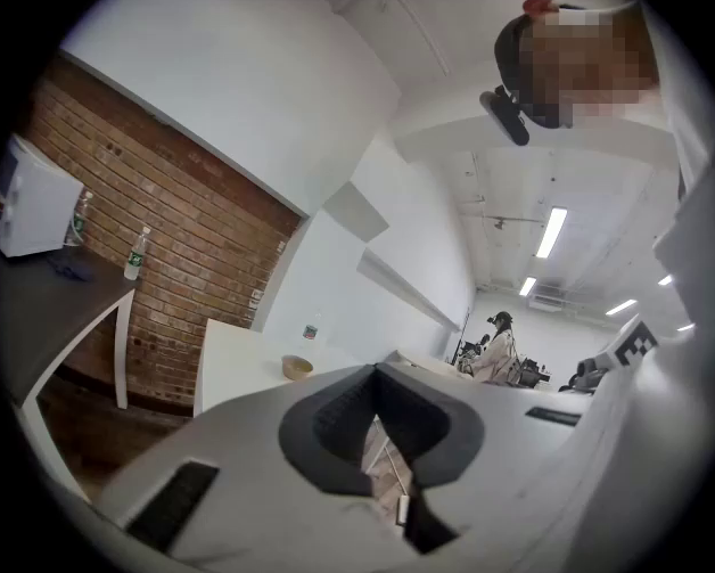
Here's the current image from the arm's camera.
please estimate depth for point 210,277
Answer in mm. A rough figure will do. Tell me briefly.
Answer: Relative to the camera, point 210,277 sits at a depth of 699 millimeters.
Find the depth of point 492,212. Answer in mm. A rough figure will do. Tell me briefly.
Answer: Point 492,212 has a depth from the camera of 2087 millimeters.
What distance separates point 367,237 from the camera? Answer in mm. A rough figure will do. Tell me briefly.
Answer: From the lens, point 367,237 is about 1088 millimeters away.
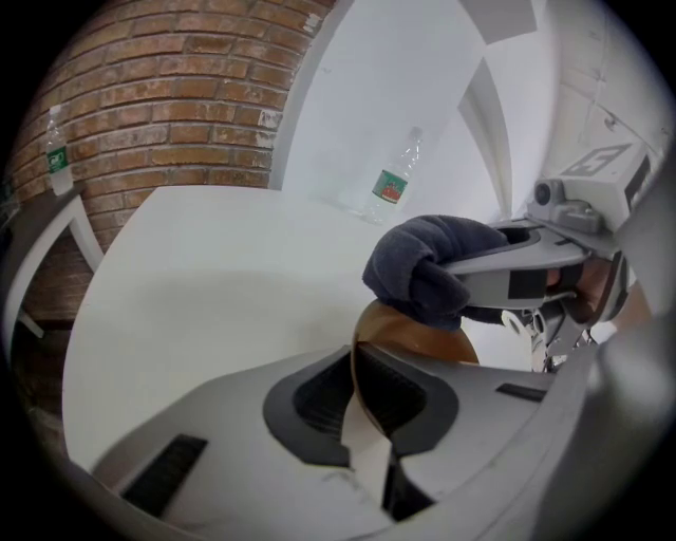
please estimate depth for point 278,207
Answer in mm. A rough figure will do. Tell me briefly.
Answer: Relative to the camera, point 278,207 sits at a depth of 255 millimeters.
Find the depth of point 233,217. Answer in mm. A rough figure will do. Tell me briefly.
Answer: Point 233,217 has a depth from the camera of 191 millimeters.
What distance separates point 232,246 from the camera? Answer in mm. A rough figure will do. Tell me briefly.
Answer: From the lens, point 232,246 is about 157 millimeters away.
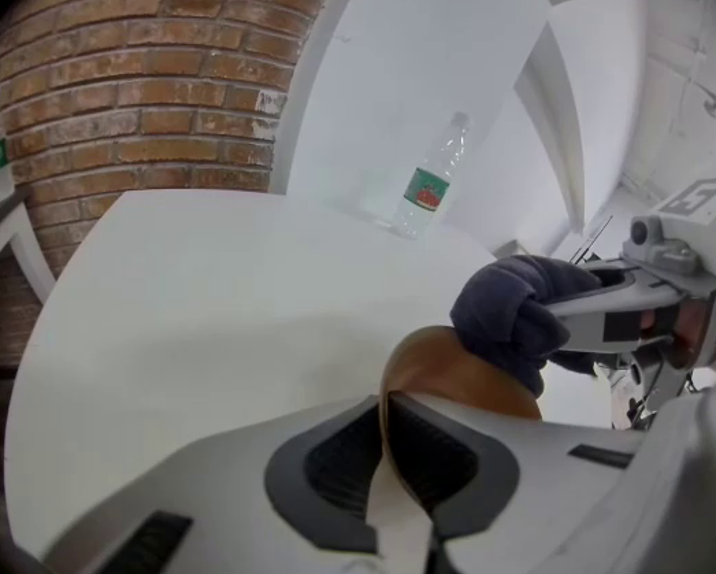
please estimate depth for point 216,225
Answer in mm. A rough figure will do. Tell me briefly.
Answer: Relative to the camera, point 216,225 sits at a depth of 204 millimeters.
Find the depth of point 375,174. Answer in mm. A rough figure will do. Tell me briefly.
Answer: Point 375,174 has a depth from the camera of 358 millimeters.
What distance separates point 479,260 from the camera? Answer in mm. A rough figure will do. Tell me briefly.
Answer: From the lens, point 479,260 is about 425 millimeters away.
